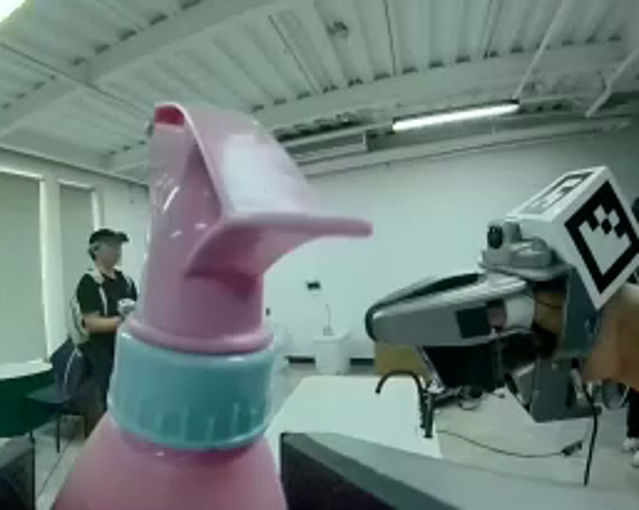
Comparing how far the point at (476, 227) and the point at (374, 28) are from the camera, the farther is the point at (476, 227).
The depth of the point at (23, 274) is 290 cm.
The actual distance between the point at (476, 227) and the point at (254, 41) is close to 340 cm.
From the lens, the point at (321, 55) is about 277 cm away.
